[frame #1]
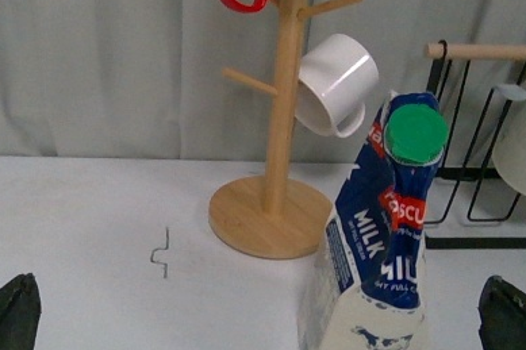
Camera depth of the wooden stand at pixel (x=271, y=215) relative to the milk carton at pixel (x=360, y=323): farther.
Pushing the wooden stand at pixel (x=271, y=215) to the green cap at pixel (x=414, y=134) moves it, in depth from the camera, closer
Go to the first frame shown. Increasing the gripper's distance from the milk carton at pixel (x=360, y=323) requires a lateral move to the left.
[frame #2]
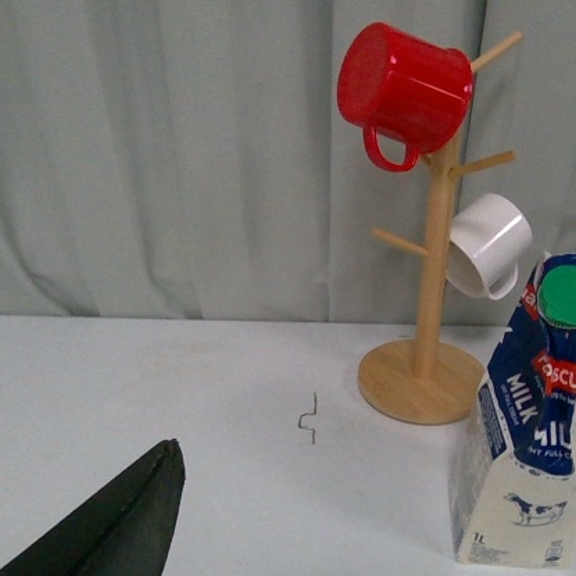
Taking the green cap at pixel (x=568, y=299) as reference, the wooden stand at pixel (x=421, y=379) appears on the left side in the photo.
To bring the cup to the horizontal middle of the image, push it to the left.
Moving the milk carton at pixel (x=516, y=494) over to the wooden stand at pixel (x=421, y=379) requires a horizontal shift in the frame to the left.
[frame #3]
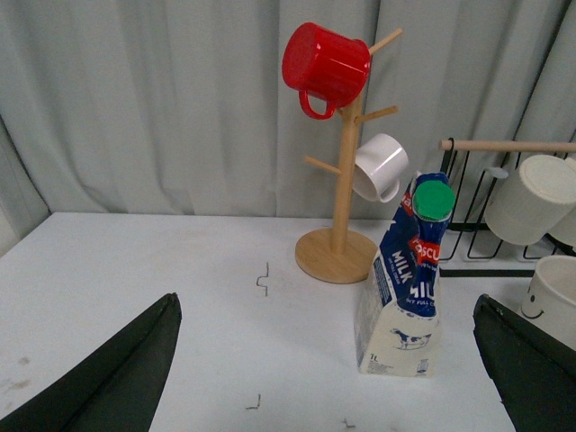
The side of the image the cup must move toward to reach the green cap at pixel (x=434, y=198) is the right.
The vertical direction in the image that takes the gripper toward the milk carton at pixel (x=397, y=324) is down.
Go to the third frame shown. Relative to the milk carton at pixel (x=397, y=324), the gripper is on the left.
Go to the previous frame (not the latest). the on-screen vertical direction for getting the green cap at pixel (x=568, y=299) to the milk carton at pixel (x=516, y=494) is down
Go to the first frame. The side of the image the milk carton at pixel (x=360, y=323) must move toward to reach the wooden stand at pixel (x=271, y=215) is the left.
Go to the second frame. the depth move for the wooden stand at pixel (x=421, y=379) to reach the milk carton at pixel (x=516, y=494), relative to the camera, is closer
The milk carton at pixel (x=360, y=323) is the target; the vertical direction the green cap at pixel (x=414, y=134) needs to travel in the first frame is down.
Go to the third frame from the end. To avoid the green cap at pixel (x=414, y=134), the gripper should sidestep left.
